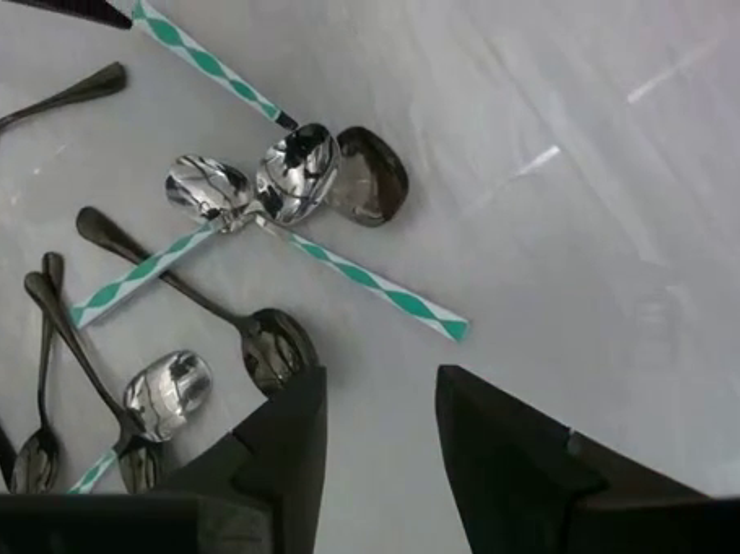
To move the teal-and-white striped handle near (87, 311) to the centre of the picture, should it be slid left or right?

right

To extend this photo's scene beyond the gripper, continuing away from the teal-and-white striped handle, should I add canvas on the right or left edge?

right

